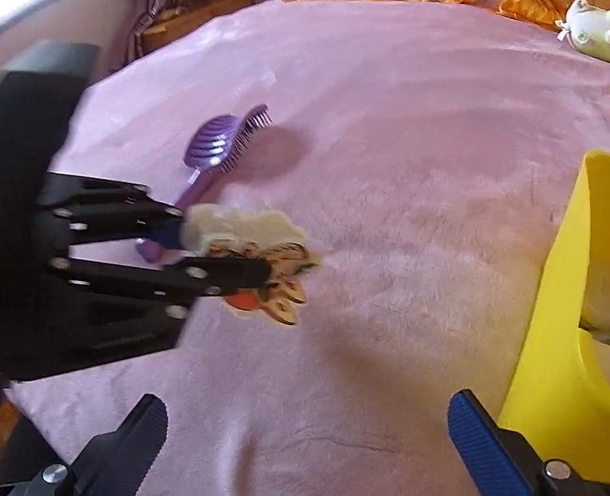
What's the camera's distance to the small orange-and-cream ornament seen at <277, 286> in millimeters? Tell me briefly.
Looks like 207 mm.
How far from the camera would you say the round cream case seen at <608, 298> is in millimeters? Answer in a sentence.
It's about 213 mm away.
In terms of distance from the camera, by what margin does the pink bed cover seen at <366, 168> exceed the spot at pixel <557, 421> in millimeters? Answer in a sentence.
The gap is 254 mm.
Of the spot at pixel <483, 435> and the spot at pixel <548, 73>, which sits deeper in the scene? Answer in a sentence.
The spot at pixel <548, 73> is farther.
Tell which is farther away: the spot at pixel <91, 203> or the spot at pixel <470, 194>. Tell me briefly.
The spot at pixel <470, 194>, by depth.
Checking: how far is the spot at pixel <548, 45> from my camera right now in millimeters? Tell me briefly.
741 mm.
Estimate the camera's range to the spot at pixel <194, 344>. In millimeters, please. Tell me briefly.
238 mm.
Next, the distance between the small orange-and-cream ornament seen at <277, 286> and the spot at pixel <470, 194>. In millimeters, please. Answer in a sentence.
The distance is about 226 mm.
